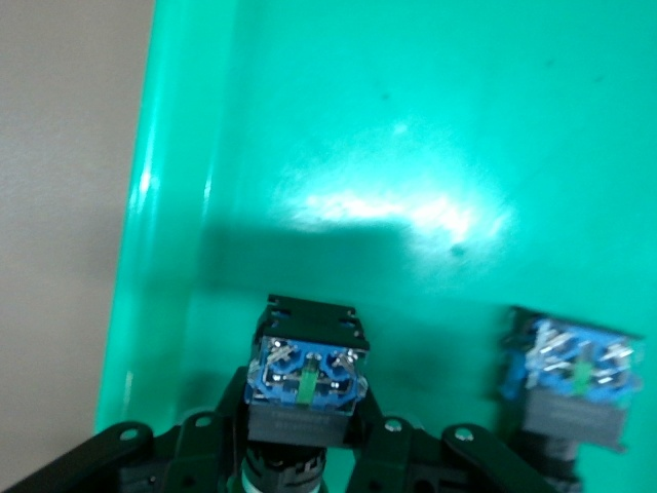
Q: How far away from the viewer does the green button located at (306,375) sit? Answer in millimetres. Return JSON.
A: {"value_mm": 117}
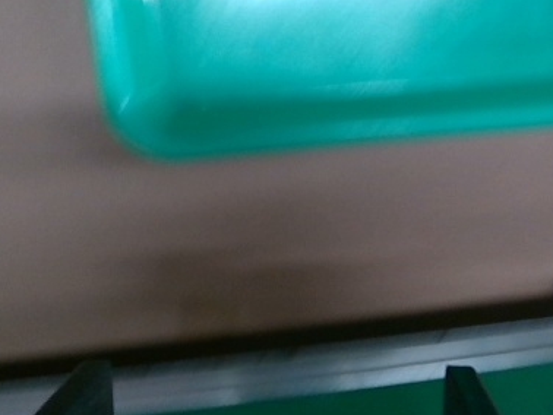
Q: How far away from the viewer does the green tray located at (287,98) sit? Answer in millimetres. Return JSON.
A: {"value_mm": 266}
